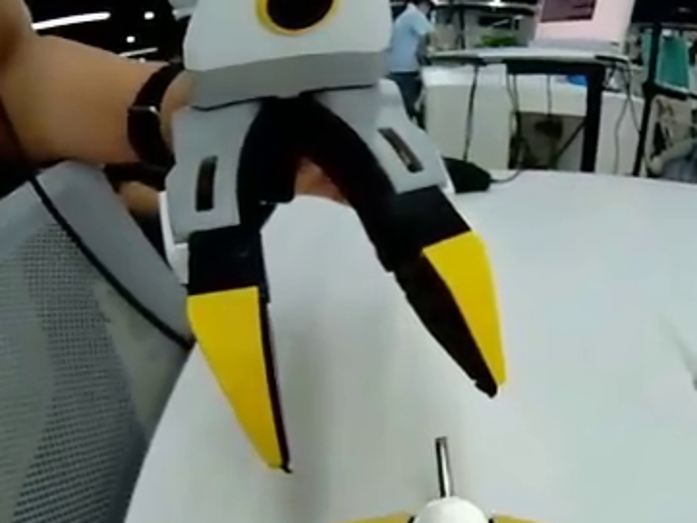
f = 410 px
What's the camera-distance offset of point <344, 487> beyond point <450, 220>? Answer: 3 cm.
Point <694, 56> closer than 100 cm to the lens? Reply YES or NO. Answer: NO.
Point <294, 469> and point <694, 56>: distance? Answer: 423 cm.
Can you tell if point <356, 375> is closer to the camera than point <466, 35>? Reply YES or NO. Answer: YES.
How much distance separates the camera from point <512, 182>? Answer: 47 cm.
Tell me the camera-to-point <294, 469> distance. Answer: 17 cm.
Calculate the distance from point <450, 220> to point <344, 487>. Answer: 12 cm.
